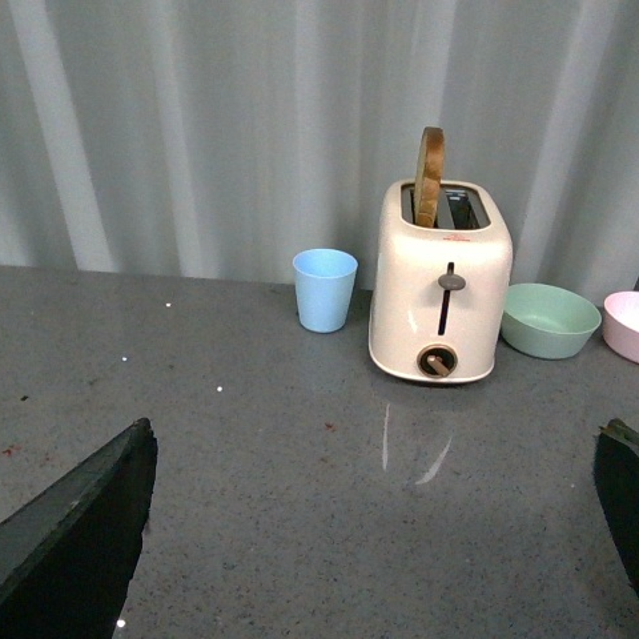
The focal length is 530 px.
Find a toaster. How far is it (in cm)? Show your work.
Position in the image: (442, 276)
Edges: (375, 275), (508, 288)
Apparent span = √((508 - 375)² + (288 - 275)²) = 134 px
Physical span ≈ 12.8 cm
Distance = focal length × physical span / apparent span = 530 × 12.8 / 134 = 50.6 cm
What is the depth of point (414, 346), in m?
0.536
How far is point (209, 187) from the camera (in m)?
0.698
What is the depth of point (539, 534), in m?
0.414
